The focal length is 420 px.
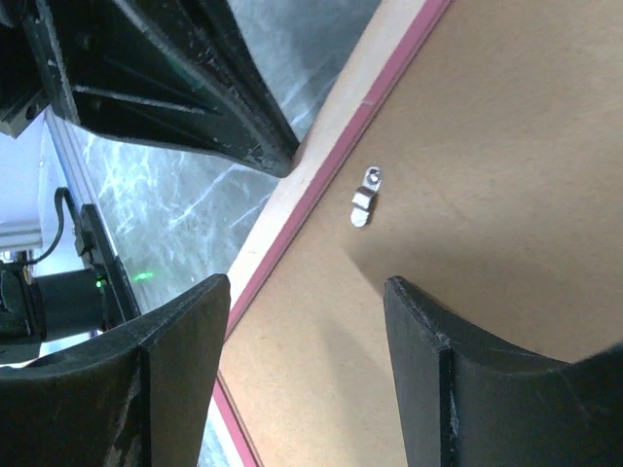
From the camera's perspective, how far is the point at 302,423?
20.8cm

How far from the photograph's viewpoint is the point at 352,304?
0.564ft

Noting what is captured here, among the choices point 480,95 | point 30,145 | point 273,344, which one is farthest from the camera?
point 30,145

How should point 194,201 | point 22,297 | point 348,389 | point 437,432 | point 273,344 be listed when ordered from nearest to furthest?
point 437,432
point 348,389
point 273,344
point 194,201
point 22,297

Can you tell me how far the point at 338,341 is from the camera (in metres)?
0.182

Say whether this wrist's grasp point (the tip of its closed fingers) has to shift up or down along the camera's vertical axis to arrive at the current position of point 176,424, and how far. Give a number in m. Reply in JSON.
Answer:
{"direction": "down", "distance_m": 0.025}

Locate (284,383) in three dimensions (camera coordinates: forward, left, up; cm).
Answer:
(21.5, 1.3, -7.6)

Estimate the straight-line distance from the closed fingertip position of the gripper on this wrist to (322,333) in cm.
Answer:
4.8

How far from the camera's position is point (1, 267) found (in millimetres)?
371

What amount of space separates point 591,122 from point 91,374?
0.397 feet

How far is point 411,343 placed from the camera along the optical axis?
0.329ft

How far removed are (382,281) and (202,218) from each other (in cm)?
15.9

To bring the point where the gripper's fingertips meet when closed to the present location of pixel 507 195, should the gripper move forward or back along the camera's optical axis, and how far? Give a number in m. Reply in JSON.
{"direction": "back", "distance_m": 0.029}

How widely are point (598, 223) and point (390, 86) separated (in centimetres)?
7.6

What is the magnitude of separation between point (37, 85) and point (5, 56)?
0.013 metres

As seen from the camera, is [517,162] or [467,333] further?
[517,162]

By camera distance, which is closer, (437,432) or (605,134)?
(437,432)

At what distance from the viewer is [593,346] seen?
0.361 feet

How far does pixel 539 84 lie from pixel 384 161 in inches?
2.18

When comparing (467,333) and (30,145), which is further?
(30,145)

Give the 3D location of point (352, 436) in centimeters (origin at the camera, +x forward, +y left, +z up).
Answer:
(18.2, -1.8, -8.8)

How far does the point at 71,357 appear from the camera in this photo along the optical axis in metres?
0.077

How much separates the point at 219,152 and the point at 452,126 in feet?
0.295

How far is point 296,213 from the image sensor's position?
18.1 centimetres

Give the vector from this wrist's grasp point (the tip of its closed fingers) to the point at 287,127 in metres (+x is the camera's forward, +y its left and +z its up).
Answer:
(0.014, 0.008, 0.059)

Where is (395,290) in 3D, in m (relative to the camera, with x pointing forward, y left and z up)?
(0.124, -0.025, -0.017)

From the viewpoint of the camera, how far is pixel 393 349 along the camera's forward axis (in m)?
0.125
